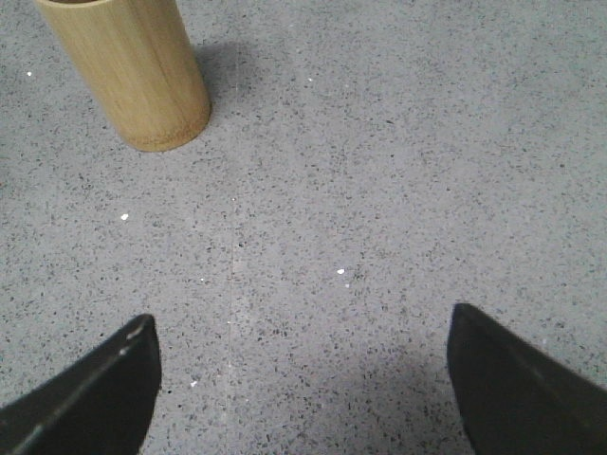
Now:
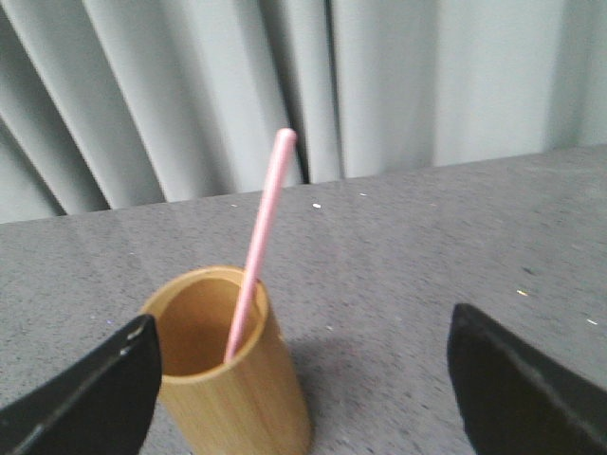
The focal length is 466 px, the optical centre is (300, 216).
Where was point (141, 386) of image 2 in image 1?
on the gripper
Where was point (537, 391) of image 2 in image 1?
on the gripper
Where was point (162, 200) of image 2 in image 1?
out of view
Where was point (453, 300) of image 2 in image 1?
[341, 10]
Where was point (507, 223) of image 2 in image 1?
out of view
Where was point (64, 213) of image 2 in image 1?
out of view
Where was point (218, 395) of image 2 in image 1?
[115, 26]
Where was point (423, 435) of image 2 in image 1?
[301, 105]
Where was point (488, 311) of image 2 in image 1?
[369, 17]
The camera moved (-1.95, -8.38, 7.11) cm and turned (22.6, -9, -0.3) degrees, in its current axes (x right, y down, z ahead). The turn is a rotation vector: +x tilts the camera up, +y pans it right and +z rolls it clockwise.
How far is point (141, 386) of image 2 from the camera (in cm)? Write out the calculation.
In image 1: it moves with the camera, so can't triangulate
Estimated depth ≈ 9.8 cm
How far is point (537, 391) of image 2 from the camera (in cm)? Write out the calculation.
In image 1: it moves with the camera, so can't triangulate
Estimated depth ≈ 7.5 cm
